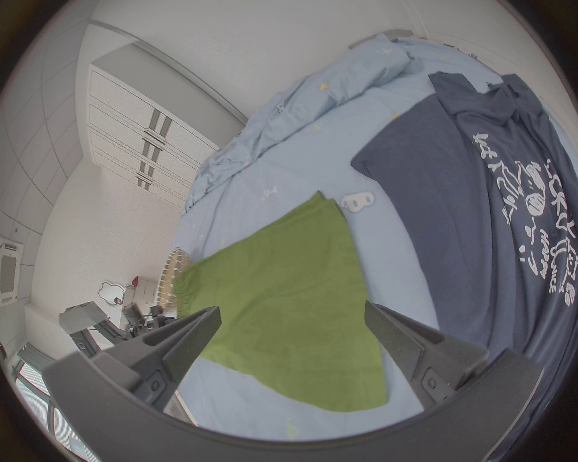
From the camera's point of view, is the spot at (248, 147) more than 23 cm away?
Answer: yes
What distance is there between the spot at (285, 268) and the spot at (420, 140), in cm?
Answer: 28.6 cm
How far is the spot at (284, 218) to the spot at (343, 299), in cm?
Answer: 18.0 cm
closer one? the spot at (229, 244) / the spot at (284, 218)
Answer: the spot at (284, 218)
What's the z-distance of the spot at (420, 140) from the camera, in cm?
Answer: 16.7 cm
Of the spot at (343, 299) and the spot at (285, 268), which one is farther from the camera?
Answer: the spot at (285, 268)
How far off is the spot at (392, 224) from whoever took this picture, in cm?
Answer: 17.3 cm
